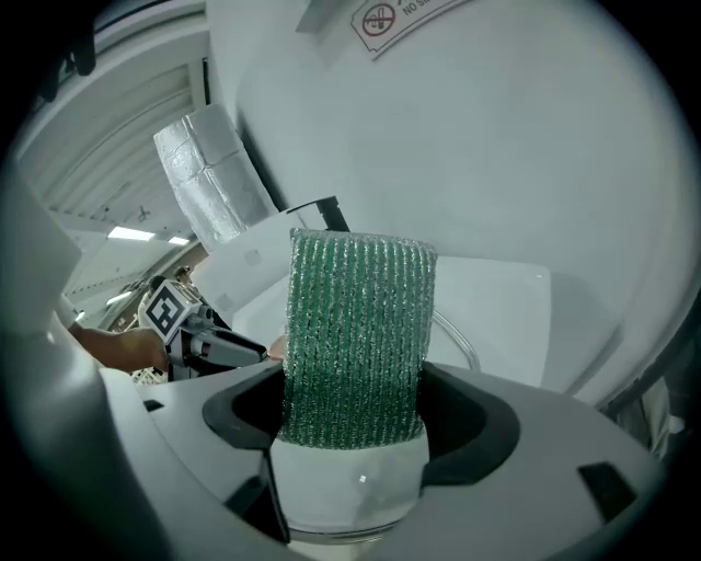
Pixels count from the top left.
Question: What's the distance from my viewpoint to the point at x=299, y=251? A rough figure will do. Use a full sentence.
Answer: The point at x=299, y=251 is at a depth of 99 millimeters.

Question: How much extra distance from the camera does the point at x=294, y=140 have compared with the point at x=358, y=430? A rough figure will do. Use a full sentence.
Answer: The depth of the point at x=294, y=140 exceeds that of the point at x=358, y=430 by 325 millimeters.

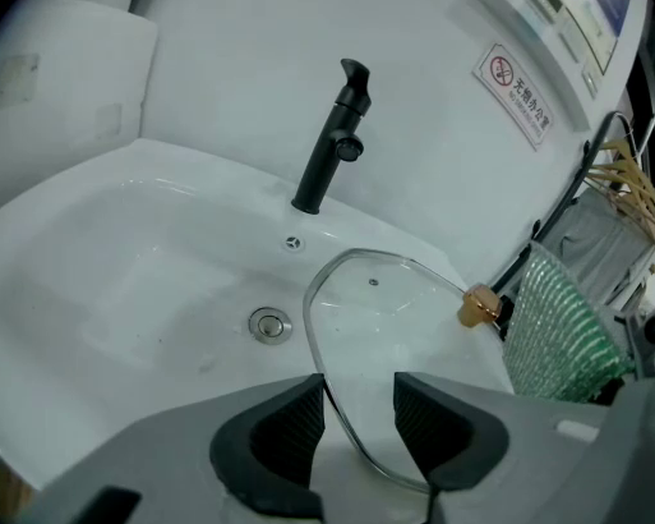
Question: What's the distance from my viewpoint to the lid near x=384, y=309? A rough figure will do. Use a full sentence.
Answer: The lid near x=384, y=309 is at a depth of 344 millimeters.

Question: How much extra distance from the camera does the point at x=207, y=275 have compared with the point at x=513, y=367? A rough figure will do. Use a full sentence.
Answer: The depth of the point at x=207, y=275 exceeds that of the point at x=513, y=367 by 203 millimeters.

